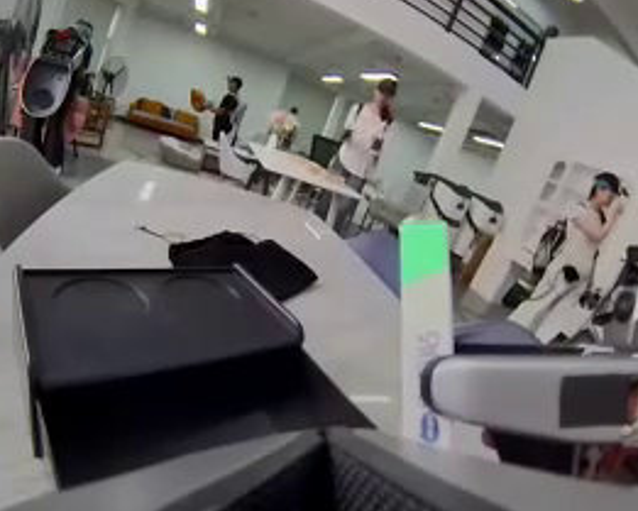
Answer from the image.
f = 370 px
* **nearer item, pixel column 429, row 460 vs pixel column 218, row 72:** Pixel column 429, row 460.
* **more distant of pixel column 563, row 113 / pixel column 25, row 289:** Pixel column 563, row 113.
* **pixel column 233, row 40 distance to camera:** 526 cm.
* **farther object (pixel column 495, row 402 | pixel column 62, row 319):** Pixel column 62, row 319.
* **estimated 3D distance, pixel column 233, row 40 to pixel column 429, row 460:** 638 cm.
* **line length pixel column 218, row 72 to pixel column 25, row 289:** 607 cm.
